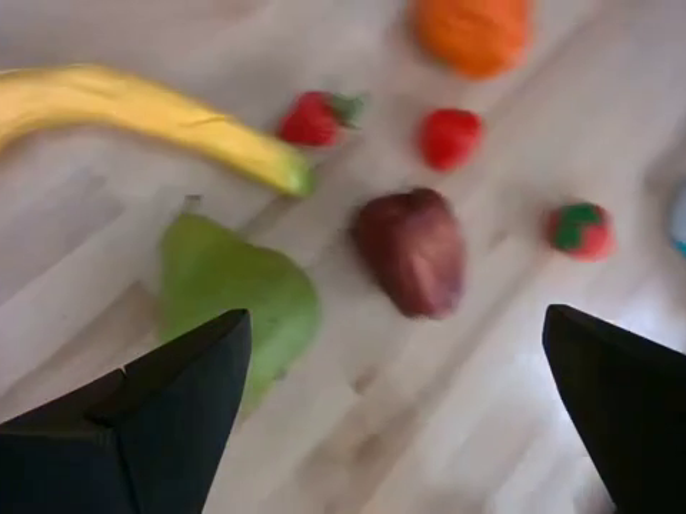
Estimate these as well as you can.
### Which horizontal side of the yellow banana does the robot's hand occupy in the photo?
right

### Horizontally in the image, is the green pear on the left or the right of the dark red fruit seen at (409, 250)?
left

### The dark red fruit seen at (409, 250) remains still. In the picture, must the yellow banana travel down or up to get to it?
down

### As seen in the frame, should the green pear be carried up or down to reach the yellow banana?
up

